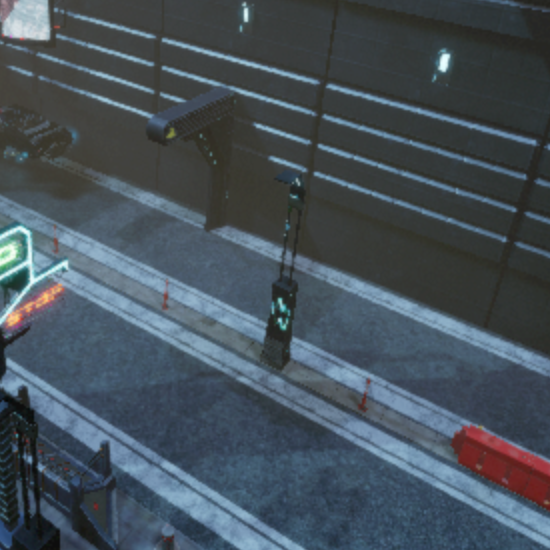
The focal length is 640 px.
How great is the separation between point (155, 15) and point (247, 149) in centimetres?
535

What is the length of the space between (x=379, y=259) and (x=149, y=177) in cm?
901

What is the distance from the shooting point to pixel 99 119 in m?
23.1

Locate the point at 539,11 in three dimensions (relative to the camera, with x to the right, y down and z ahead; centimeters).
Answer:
(607, -609, 1406)

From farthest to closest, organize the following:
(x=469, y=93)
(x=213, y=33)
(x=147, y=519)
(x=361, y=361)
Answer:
1. (x=213, y=33)
2. (x=361, y=361)
3. (x=469, y=93)
4. (x=147, y=519)

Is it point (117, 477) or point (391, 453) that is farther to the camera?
point (391, 453)

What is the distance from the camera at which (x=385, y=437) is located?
51.5 feet

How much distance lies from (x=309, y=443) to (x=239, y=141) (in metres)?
9.47

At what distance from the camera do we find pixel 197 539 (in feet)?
43.3

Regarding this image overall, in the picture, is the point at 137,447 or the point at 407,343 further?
the point at 407,343

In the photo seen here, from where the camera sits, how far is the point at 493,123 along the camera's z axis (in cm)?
1628

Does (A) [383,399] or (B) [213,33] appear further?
(B) [213,33]

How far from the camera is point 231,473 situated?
14408 millimetres

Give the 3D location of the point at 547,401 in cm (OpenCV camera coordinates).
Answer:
(679, 297, 1722)

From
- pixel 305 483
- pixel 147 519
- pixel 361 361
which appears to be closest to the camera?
pixel 147 519

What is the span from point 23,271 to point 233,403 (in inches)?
296

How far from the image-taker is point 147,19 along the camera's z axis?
780 inches

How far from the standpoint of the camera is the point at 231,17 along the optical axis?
18237 millimetres

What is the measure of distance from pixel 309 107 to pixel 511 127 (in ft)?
18.5

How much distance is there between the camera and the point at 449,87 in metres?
16.2

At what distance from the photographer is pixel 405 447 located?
1555cm

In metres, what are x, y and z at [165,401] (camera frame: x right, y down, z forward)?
(-2.60, 2.79, 15.70)

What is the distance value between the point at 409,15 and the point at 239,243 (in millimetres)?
9232
